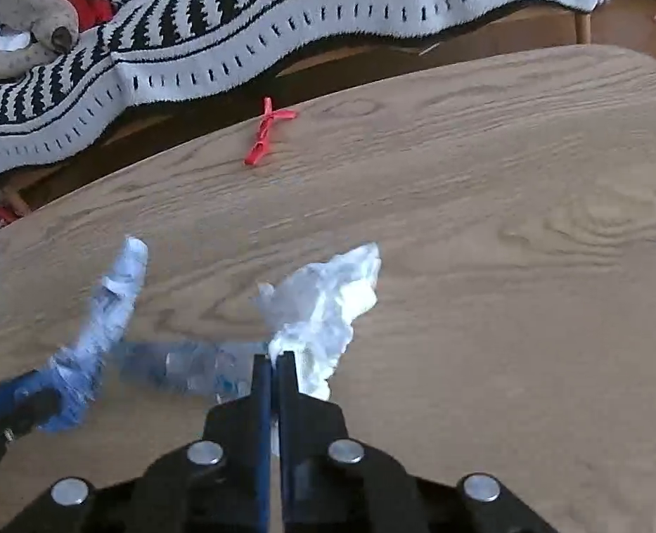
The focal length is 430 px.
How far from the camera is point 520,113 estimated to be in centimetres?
28.9

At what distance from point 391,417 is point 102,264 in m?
0.26

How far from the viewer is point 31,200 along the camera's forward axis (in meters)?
1.04

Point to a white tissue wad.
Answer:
(326,302)

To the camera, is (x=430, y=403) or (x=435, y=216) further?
(x=435, y=216)

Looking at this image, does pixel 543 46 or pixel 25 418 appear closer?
pixel 25 418

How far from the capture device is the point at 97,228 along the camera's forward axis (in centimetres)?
35.2

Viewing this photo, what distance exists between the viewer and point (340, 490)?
0.245 ft

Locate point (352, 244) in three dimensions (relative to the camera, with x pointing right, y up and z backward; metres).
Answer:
(0.015, 0.013, -0.257)

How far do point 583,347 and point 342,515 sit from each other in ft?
0.54

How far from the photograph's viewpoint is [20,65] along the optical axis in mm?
823

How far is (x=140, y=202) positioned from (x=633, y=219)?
0.38 metres

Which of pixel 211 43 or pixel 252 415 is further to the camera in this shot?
pixel 211 43

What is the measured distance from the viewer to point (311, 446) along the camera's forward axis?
8.6 centimetres

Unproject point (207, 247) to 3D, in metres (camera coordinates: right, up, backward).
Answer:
(-0.084, 0.014, -0.293)

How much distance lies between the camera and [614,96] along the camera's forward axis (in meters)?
0.27

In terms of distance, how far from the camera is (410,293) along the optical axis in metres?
0.23

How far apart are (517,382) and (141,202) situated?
32.6 cm
